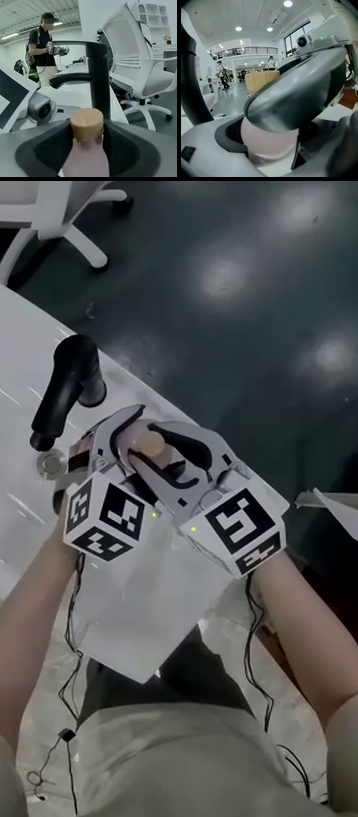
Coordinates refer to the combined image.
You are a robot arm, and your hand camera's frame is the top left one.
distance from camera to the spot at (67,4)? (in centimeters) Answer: roughly 265.5 centimeters
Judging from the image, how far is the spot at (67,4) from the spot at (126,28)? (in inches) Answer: roughly 140.0 inches
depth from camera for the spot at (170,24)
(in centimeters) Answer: roughly 186.9 centimeters
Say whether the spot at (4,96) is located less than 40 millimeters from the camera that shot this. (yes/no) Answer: no
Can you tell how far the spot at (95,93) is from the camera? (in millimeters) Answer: roughly 192 millimeters
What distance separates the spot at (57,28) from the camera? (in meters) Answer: roughly 4.122 meters
